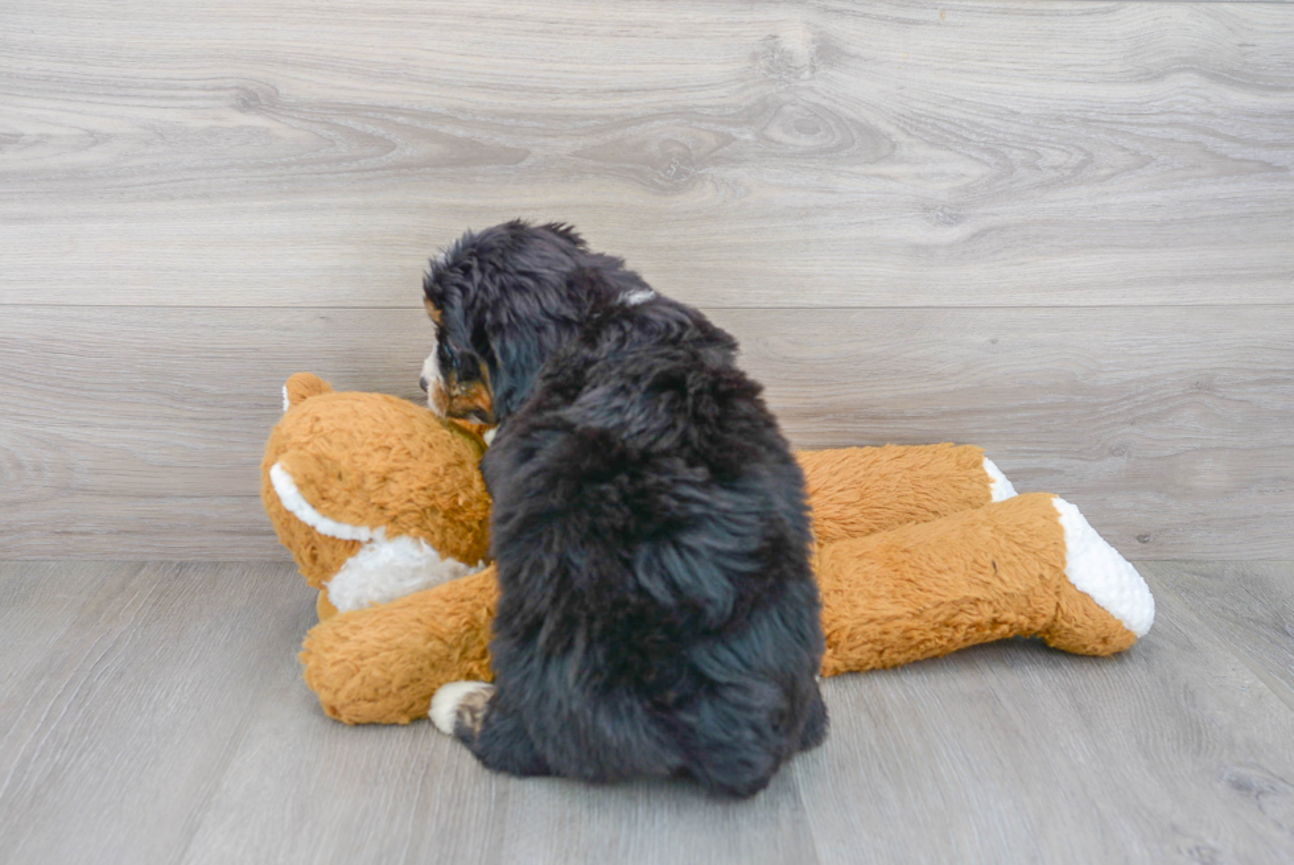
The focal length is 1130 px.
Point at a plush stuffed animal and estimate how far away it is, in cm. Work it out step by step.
Location: (869, 552)
Opposite edges: (281, 539), (1140, 579)
Span in the image = √((1140 - 281)² + (579 - 539)²) = 860 px
Physical span ≈ 53.0 cm
Depth = focal length × physical span / span in the image = 1130 × 53.0 / 860 = 69.6 cm
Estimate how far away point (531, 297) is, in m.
0.620
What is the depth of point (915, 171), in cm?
78.0
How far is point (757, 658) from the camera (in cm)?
57.2
